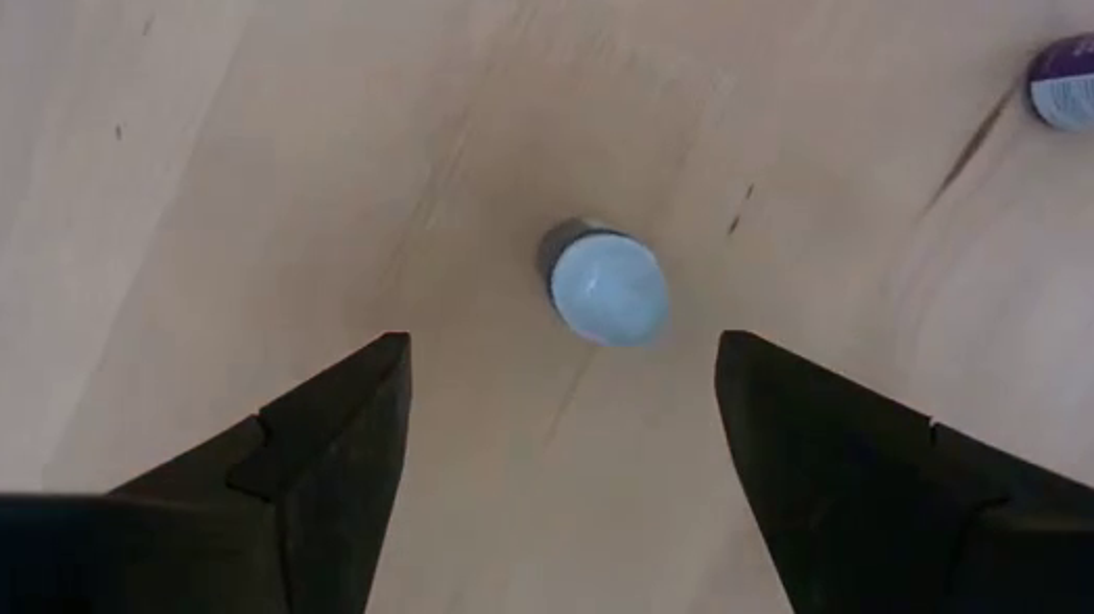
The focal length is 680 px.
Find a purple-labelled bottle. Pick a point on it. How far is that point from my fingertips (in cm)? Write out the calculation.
Where the fingertips would meet: pixel (544, 362), depth ≈ 11.0 cm
Purple-labelled bottle: pixel (1086, 78), depth ≈ 12.7 cm
Forward = object depth - fingertip depth = 12.7 - 11.0 = 1.7 cm
Right of the fingertips ≈ 10.4 cm
Down from the fingertips ≈ -5.1 cm
Straight-line distance = √(forward² + right² + down²) = √(1.7² + 10.4² + (-5.1)²) = 11.7 cm
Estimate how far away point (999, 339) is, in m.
0.15
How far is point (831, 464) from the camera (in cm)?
6.8
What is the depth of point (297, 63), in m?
0.13
